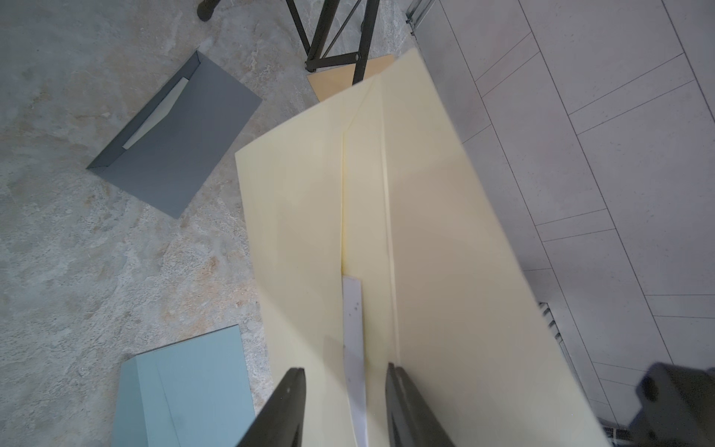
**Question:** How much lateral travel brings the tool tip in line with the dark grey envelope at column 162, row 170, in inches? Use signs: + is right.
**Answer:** -9.4

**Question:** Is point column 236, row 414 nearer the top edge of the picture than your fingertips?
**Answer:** no

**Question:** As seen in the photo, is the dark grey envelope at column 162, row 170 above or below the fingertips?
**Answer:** above

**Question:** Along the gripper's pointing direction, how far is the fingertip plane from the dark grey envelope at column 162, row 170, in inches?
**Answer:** 10.3

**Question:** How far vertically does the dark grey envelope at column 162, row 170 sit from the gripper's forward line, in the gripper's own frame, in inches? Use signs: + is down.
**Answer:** -0.5

